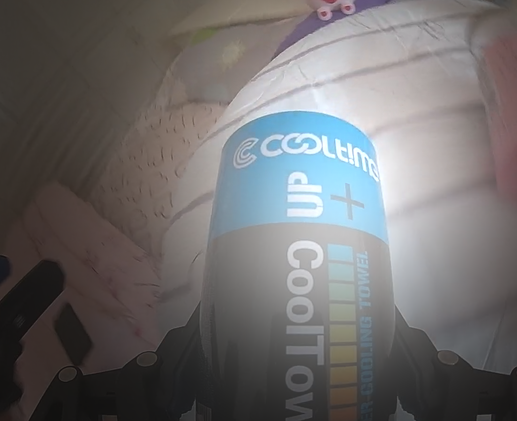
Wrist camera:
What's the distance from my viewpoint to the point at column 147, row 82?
~1.635 metres

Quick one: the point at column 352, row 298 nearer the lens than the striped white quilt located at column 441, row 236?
yes

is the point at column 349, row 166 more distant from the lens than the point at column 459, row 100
no

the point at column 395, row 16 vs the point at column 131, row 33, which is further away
the point at column 131, row 33

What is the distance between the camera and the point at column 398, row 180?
~0.152 metres

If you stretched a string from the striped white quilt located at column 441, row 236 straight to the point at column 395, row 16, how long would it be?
~0.246 metres

